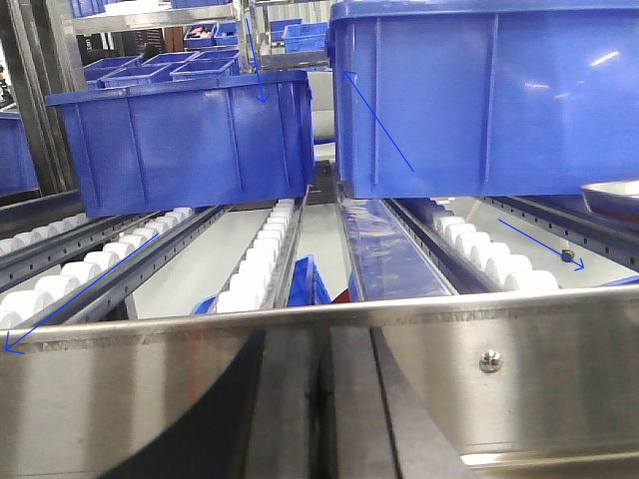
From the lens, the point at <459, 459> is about 7.0 cm away.
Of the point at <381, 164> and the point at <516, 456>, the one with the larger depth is the point at <381, 164>.
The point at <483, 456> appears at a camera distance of 19.8 cm.
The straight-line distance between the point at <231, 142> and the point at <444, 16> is 33.8 cm.
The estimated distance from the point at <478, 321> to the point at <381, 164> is 30.6 cm.
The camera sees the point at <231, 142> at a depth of 67.2 cm.
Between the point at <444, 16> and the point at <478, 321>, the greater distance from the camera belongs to the point at <444, 16>.
